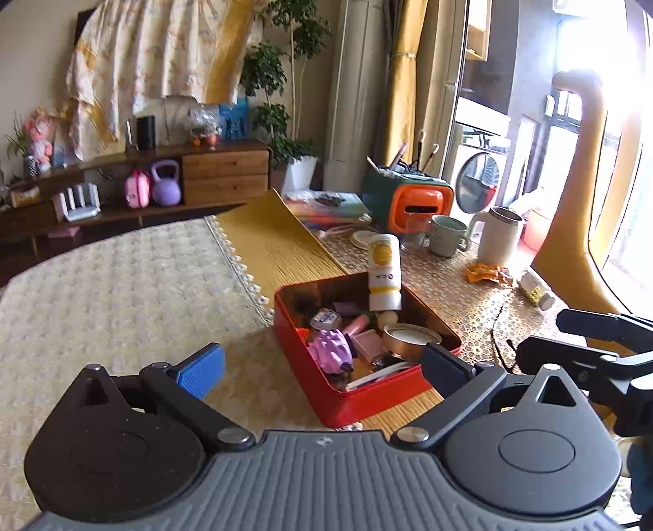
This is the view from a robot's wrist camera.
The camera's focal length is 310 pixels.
- what depth is the red tin box located at [347, 404] at
Give it in mm. Roughly is fine. Don't use digits.
- two hundred sixty-six millimetres
- Looking at this photo, is the small jar located at [325, 319] farther from the camera than the purple spiky toy located at [331, 351]? True or false?
- true
- How distant is the spot at [380, 36] from the gold-rimmed round tin located at [410, 337]? Give it in mm. Roughly is fine. Don't use digits.
- one thousand seven hundred sixty-one millimetres
- How much distance separates the camera from the green mug located at [447, 235]? Give it in mm. Roughly is fine. Don't use digits.
- six hundred twenty-two millimetres
- Tell me the distance between the camera and the spot at [194, 93]. Give it in mm. Roughly is fine. Don't use digits.
- one thousand four hundred nine millimetres
- depth of the gold-rimmed round tin located at [410, 337]
Give it in mm. Roughly is fine. Don't use digits.
- three hundred fifty-seven millimetres
- If I'm looking through this camera, how far away is the white jug located at [500, 235]? Give it in mm. Roughly is fine. Don't use digits.
- five hundred seventy-six millimetres
- Has the orange wrapper located at [488, 274] got more than 420 millimetres of space between it and the camera? True or false?
- true
